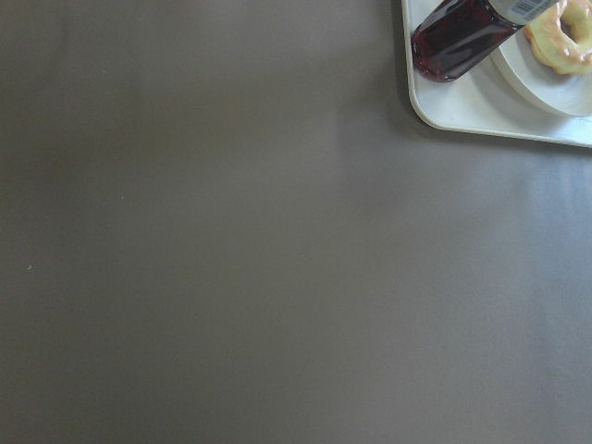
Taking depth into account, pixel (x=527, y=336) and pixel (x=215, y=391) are 297 mm apart.
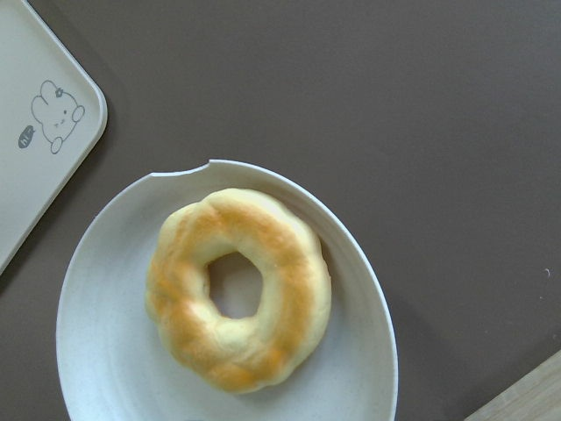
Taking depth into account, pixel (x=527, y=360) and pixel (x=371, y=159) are 167 mm apart.
